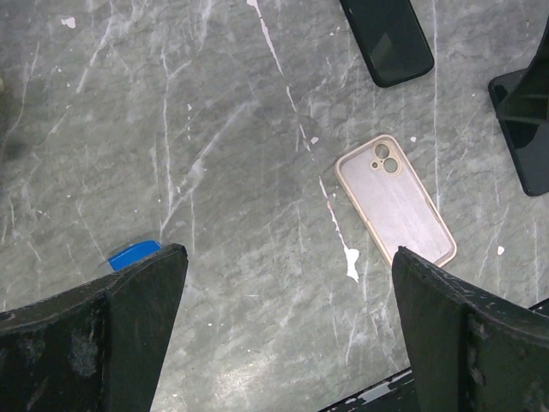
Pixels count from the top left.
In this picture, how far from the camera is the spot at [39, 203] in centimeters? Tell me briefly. Around 34.6 cm.
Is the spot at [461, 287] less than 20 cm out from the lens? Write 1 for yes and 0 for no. 1
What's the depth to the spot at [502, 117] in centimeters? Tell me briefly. 37.4 cm, roughly.
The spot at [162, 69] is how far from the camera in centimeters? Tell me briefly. Approximately 37.3 cm.
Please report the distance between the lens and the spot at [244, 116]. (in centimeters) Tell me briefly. It's 37.7 cm away.
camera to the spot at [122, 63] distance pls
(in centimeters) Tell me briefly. The spot at [122, 63] sits about 36.8 cm away.
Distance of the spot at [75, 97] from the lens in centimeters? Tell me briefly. Depth: 36.0 cm.
